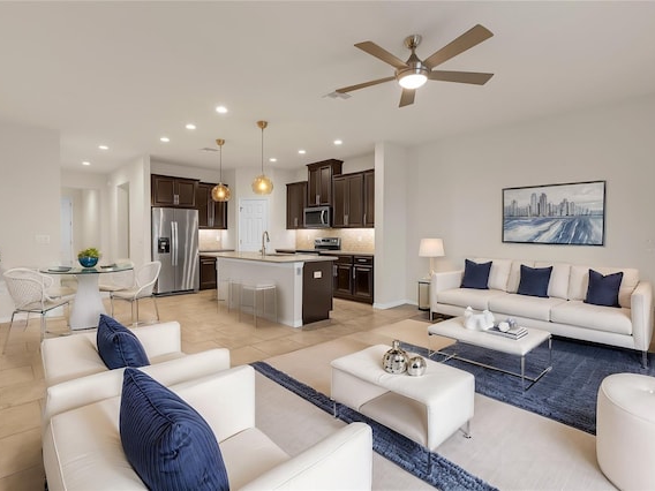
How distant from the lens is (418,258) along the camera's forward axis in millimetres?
6400

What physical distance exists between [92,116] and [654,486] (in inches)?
247

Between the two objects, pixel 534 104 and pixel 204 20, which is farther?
pixel 534 104

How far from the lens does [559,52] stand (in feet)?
10.3

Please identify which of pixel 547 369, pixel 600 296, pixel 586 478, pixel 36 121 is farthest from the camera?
pixel 36 121

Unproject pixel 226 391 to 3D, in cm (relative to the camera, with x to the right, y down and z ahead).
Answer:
(-45, 65, 156)

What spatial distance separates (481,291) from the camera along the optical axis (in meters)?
4.97

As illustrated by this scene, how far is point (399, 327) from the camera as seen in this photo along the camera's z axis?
4.82 m

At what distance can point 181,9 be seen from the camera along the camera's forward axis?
2483 mm

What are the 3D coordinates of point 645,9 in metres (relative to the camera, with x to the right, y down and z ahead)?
(2.26, -1.68, 2.58)

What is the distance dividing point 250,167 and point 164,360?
6559 millimetres

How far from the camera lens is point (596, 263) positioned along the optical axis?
14.9 ft

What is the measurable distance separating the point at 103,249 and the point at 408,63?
9.53m

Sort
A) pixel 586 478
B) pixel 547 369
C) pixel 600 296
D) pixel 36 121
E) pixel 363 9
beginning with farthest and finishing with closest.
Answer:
pixel 36 121
pixel 600 296
pixel 547 369
pixel 363 9
pixel 586 478

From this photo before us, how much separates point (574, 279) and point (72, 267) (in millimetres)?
6146

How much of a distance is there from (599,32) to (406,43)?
58.9 inches

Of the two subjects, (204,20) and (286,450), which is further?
(204,20)

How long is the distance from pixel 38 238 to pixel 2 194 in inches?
28.8

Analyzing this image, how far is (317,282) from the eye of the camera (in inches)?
203

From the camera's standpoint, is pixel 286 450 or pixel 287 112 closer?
pixel 286 450

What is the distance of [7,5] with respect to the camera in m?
2.41

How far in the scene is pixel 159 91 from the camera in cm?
387

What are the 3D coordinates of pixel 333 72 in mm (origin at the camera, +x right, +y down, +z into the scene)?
(58, -1694, 3447)
